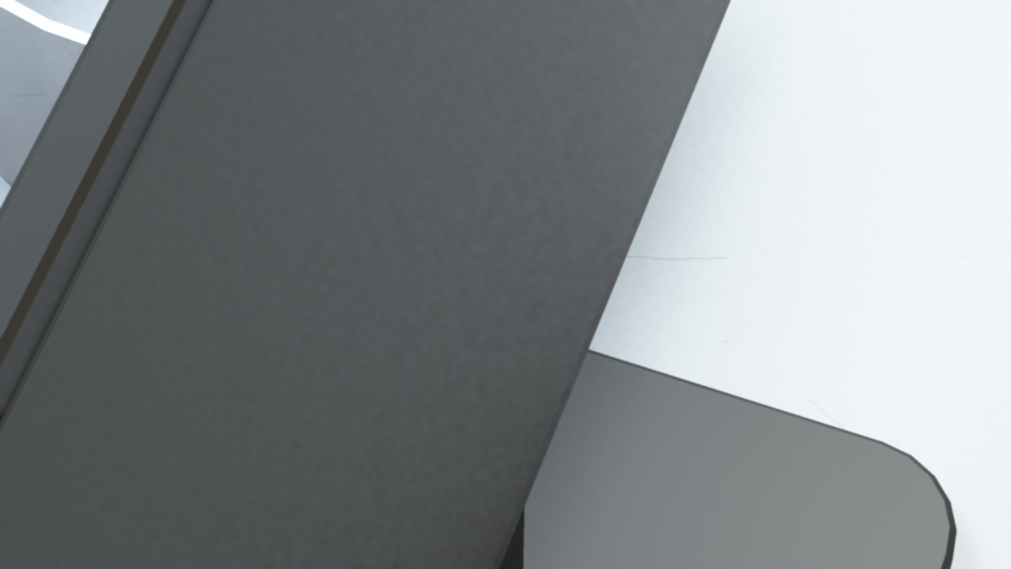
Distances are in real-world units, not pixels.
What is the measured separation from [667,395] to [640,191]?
0.144 m

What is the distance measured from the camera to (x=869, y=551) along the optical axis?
0.857 metres

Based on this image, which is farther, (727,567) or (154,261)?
(727,567)

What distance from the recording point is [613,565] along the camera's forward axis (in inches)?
33.63

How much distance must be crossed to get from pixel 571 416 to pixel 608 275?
0.144 meters

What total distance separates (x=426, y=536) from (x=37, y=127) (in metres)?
0.286

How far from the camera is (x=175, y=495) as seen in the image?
0.446 metres

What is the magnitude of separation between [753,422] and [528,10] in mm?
320

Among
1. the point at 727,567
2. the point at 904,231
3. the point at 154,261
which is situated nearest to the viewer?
the point at 154,261

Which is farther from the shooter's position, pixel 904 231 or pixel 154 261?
pixel 904 231

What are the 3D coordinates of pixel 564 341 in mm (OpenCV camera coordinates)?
(12, 11, 706)

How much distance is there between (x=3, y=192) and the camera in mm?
922

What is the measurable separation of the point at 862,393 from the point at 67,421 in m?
0.519

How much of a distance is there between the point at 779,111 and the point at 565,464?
0.126 meters

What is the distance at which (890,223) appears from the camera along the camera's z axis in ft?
3.012

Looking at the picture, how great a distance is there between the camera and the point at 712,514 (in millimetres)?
862

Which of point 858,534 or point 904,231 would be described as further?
point 904,231

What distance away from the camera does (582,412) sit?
2.875 ft

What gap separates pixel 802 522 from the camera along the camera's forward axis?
86.0 centimetres

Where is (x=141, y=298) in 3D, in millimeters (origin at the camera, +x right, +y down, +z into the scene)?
(-42, 2, 405)

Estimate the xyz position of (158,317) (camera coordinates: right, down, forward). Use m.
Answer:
(-0.041, 0.004, 0.414)

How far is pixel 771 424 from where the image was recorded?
875 mm

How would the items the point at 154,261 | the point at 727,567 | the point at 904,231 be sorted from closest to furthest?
the point at 154,261 < the point at 727,567 < the point at 904,231
